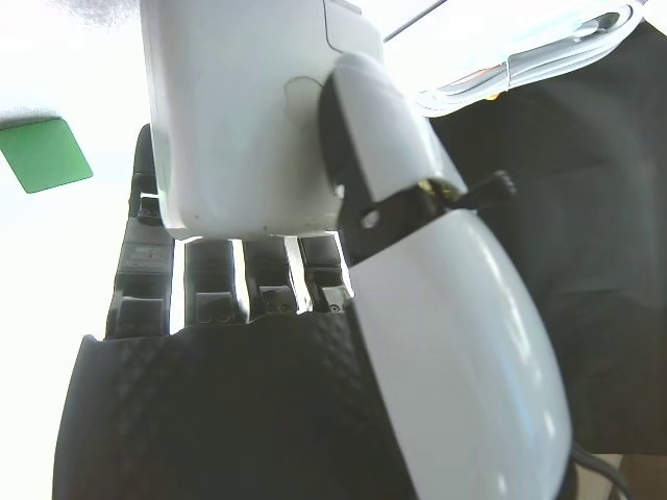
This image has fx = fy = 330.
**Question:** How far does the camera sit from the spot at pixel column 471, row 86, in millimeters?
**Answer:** Around 276 mm.

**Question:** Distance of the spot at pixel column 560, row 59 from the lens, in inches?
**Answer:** 10.7 in.

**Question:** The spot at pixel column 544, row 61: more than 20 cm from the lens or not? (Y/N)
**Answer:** Y

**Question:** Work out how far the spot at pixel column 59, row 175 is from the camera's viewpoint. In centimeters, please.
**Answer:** It's about 15.7 cm away.

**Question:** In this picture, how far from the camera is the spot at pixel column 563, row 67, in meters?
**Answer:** 0.276 m from the camera.

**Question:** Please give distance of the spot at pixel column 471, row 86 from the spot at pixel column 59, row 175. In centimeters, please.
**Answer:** Just about 29.7 cm.

